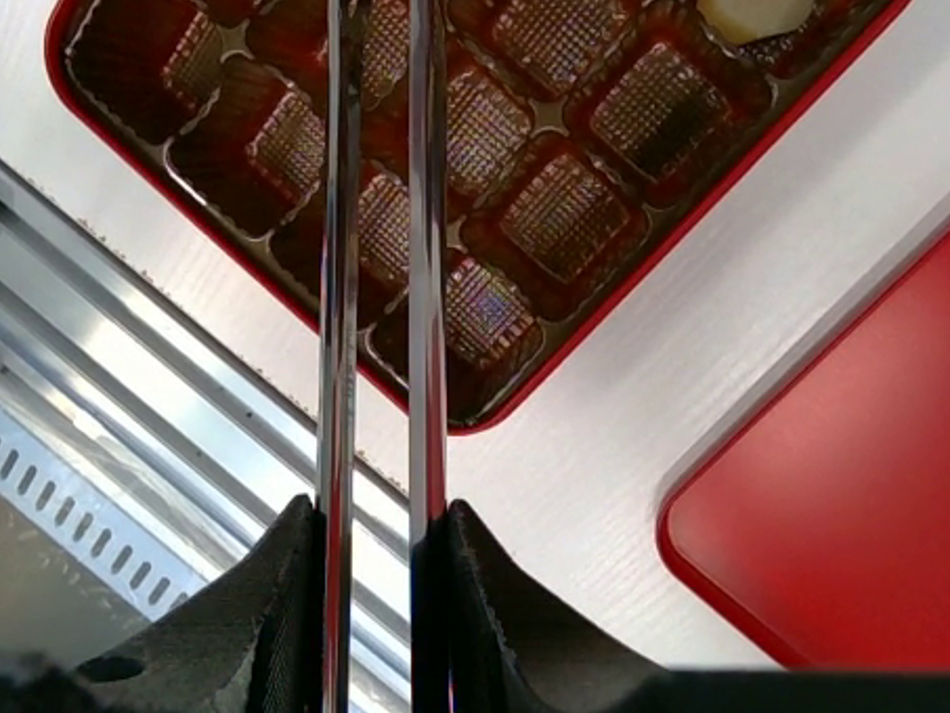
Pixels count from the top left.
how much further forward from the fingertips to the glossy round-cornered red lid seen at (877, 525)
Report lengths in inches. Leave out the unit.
2.7
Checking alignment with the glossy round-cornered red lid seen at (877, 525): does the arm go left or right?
right
